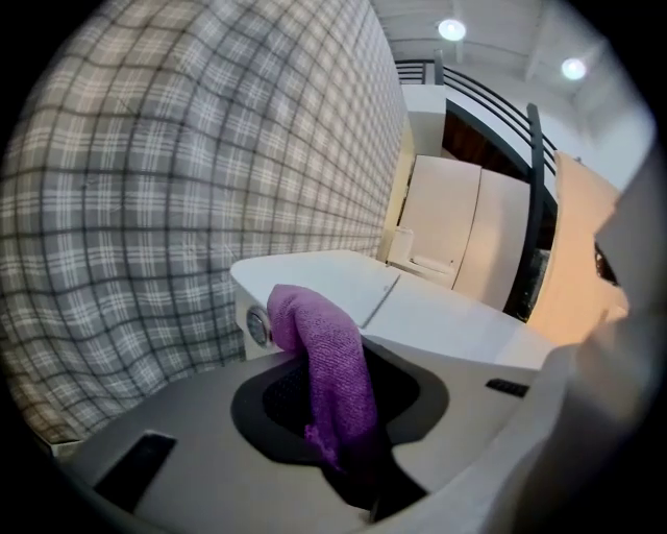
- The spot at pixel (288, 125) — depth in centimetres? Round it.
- 28 cm, roughly.
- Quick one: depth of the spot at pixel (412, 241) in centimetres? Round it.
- The spot at pixel (412, 241) sits about 137 cm away.
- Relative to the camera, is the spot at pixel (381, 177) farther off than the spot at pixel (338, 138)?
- yes
